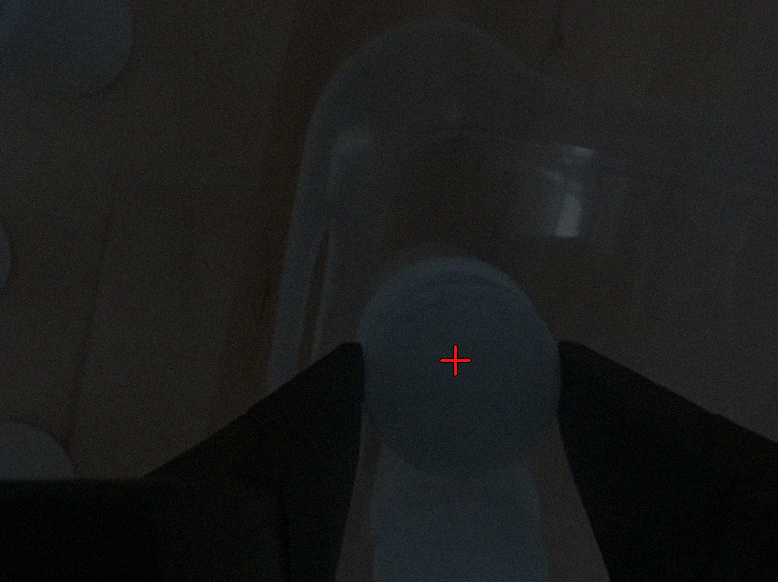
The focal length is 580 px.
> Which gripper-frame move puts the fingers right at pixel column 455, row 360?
left 0.1 cm, then up 0.4 cm, then back 0.5 cm
